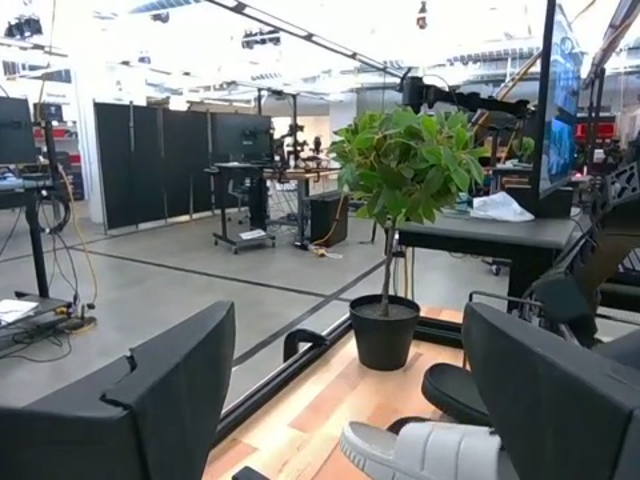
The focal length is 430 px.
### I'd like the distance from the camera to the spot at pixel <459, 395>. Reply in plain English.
The spot at pixel <459, 395> has a depth from the camera of 54.5 cm.

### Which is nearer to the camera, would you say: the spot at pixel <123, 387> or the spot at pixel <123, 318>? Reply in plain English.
From the camera's viewpoint, the closer of the spot at pixel <123, 387> and the spot at pixel <123, 318> is the spot at pixel <123, 387>.

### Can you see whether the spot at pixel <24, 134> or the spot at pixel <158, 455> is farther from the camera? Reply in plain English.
In this photo, of the spot at pixel <24, 134> and the spot at pixel <158, 455>, the more distant one is the spot at pixel <24, 134>.

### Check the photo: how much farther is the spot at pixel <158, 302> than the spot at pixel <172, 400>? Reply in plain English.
Relative to the camera, the spot at pixel <158, 302> is deeper than the spot at pixel <172, 400> by 374.3 cm.

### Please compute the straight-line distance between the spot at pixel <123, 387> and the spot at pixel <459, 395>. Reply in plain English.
The segment joining the spot at pixel <123, 387> and the spot at pixel <459, 395> has a length of 55.3 cm.

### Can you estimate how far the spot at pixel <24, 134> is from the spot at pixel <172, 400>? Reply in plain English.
In the real scene, the spot at pixel <172, 400> and the spot at pixel <24, 134> are separated by 382.6 cm, point to point.

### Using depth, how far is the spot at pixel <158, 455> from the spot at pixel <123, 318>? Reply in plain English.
Between the spot at pixel <158, 455> and the spot at pixel <123, 318>, the distance is 384.5 cm.

